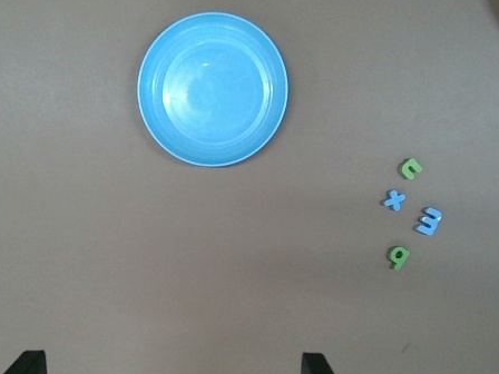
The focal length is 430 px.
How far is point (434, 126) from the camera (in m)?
0.60
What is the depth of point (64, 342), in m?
0.67
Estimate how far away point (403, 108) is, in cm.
59.4
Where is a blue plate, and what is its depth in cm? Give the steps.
Position in the image: (213, 86)
Endpoints: (212, 12), (212, 166)
Apparent size = 166 - 12 = 154 px
Actual size ≈ 19.9 cm
Distance = focal length · actual size / apparent size = 430 · 19.9 / 154 = 55.6 cm
